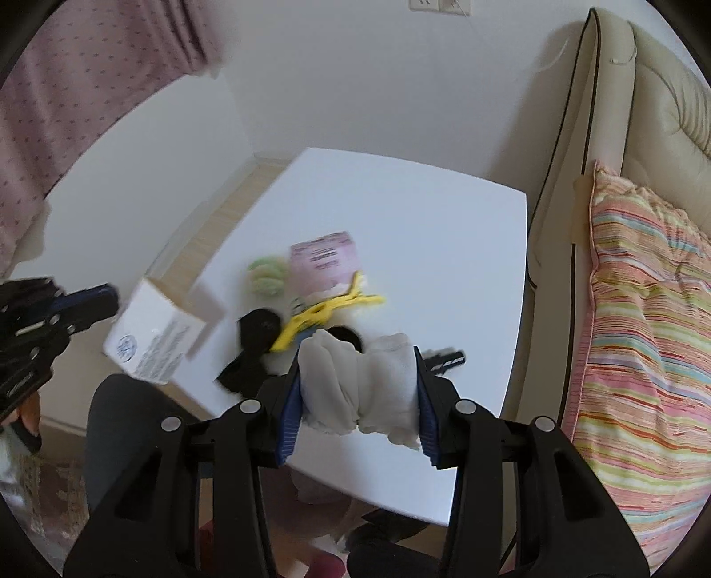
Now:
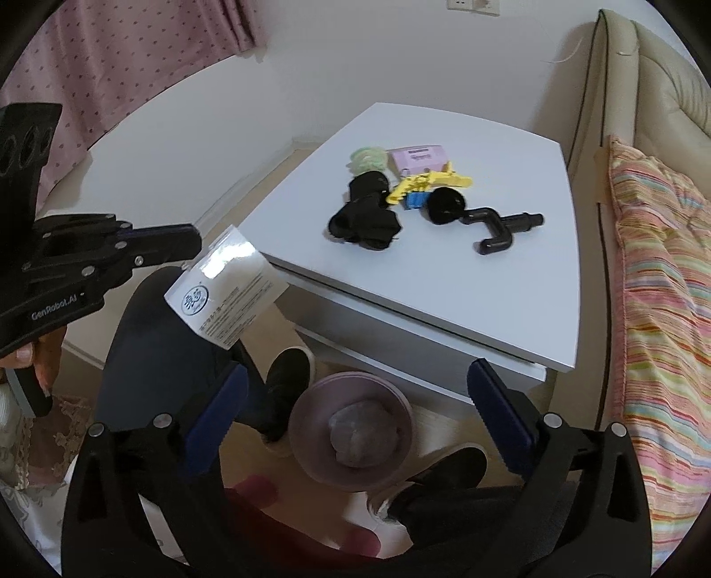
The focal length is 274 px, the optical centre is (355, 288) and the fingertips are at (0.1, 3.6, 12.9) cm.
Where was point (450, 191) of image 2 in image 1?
[345, 334]
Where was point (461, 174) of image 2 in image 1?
[369, 294]
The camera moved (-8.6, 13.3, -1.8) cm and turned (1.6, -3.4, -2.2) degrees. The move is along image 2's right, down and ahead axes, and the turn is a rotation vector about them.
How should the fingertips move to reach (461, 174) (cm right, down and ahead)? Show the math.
Same point in image 1: (369, 294)
Lens distortion: too large to triangulate
Depth ≈ 28.2 cm
Right of the camera ≈ 12.3 cm
Down from the camera ≈ -13.3 cm
Offset = (right, down, depth) - fingertips = (12.3, -13.3, 28.2) - (0.1, 3.6, 12.9) = (12.2, -16.9, 15.3) cm
Would the fingertips close on that exact spot? no
